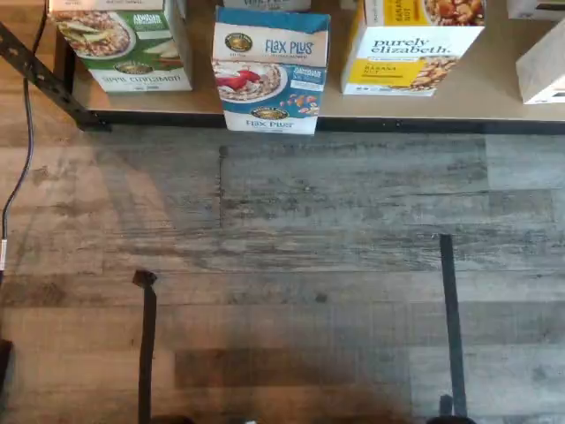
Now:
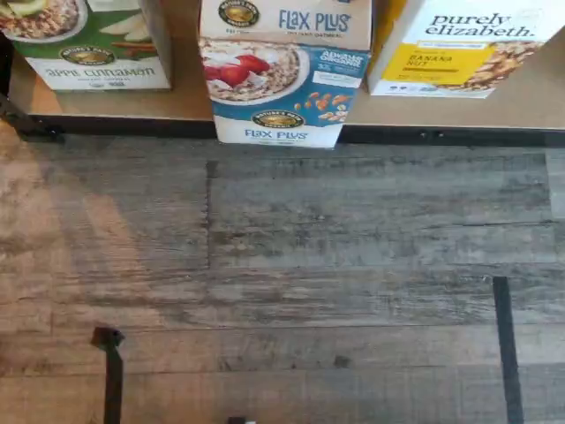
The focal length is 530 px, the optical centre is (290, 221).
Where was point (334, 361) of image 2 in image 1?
[315, 298]
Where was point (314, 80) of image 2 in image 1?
[291, 86]
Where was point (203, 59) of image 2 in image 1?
[215, 73]
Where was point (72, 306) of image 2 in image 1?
[118, 255]
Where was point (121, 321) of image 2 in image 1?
[155, 266]
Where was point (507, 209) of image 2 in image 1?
[453, 183]
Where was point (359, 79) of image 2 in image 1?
[322, 85]
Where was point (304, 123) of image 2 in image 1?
[288, 115]
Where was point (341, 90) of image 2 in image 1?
[311, 93]
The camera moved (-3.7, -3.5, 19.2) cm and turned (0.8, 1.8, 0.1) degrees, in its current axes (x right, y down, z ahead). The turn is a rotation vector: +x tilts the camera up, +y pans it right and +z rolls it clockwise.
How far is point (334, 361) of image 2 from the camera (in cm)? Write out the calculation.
Same point in image 1: (315, 298)
Lens distortion: small
Without the rotation = (315, 298) rotated by (-0.8, -1.8, -0.1) degrees = (299, 305)
Disparity in y = 305 - 361 = -56 px
Pixels from centre = 305 - 221 = 84 px
Depth = (focal length · move down - pixels from centre · move ahead) / disparity = (530 · (-3.5) - 84 · 19.2) / (-56) = (-1855 - 1612.8) / (-56) = -3467.8 / (-56) = 61.9 cm
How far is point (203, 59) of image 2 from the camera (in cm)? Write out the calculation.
Same point in image 1: (215, 73)
Lens distortion: small
Without the rotation = (215, 73) rotated by (-0.8, -1.8, -0.1) degrees = (198, 80)
Disparity in y = 80 - 59 = 21 px
Pixels from centre = 80 - 221 = -141 px
Depth = (focal length · move down - pixels from centre · move ahead) / disparity = (530 · (-3.5) - (-141) · 19.2) / 21 = (-1855 - (-2707.2)) / 21 = 852.2 / 21 = 40.6 cm
